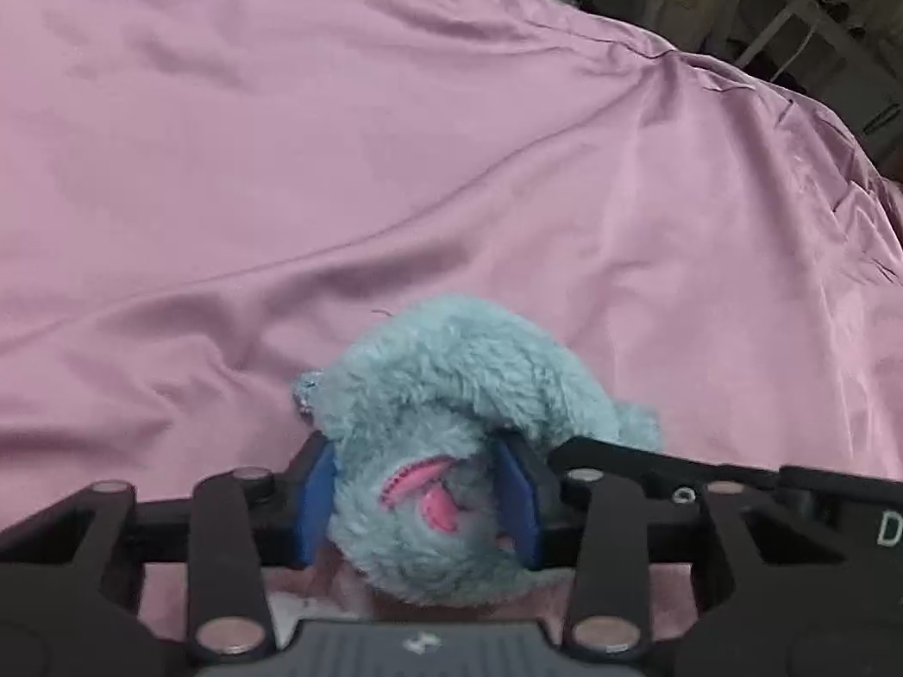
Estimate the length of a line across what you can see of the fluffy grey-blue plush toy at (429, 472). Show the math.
Physical size ≈ 7.0 cm
Endpoints: (349, 565), (549, 335)
Apparent size = sqrt((549 - 349)^2 + (565 - 335)^2) = 305 px
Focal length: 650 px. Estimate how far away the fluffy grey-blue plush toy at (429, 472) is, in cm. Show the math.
Distance from the camera = focal length * physical size / apparent size = 650 * 7.0 / 305 = 14.9 cm
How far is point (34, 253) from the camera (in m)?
0.18
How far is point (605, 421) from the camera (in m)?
0.14
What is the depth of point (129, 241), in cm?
20.0
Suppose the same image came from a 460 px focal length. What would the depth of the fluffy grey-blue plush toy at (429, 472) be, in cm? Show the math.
Distance from the camera = focal length * physical size / apparent size = 460 * 7.0 / 305 = 10.6 cm
